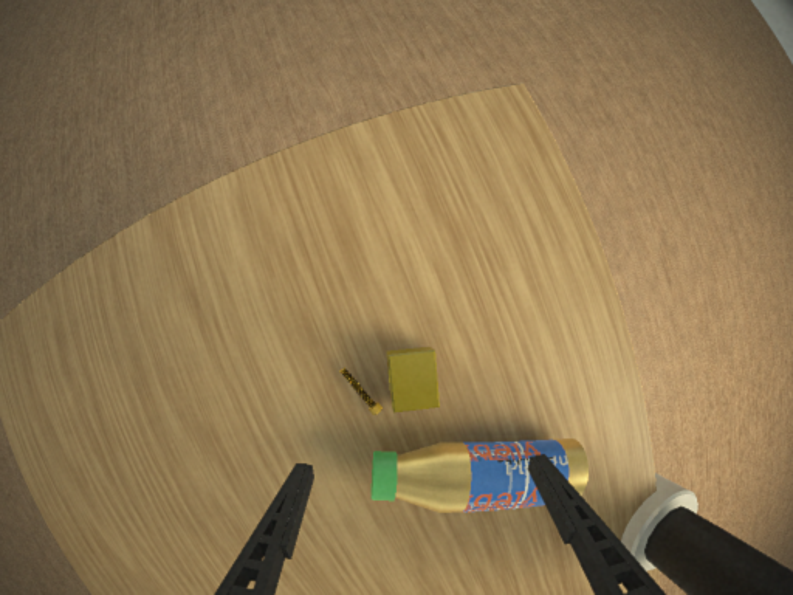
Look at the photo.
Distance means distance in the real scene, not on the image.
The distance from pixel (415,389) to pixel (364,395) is 3.4 centimeters.
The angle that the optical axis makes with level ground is 85°.
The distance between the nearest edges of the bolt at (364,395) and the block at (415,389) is 0.6 centimeters.
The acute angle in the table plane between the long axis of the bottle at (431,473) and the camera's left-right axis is 5°.
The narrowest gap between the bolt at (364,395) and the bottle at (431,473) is 2.2 centimeters.
